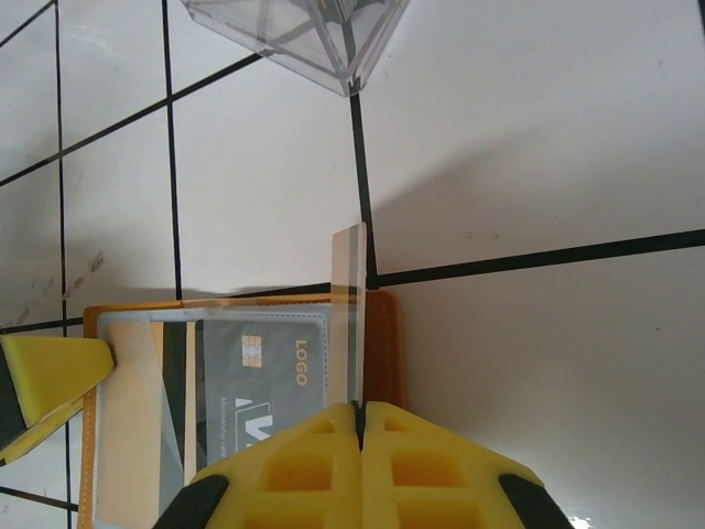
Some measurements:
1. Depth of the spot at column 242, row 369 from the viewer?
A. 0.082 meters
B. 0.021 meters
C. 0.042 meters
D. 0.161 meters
D
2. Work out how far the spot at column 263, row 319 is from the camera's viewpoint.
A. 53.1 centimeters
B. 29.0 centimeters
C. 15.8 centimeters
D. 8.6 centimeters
C
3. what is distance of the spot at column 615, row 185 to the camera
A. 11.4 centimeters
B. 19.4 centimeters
A
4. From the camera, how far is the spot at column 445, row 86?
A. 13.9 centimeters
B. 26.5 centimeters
A
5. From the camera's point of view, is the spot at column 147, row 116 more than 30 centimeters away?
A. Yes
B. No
B
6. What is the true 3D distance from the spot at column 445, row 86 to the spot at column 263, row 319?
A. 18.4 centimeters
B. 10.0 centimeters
B
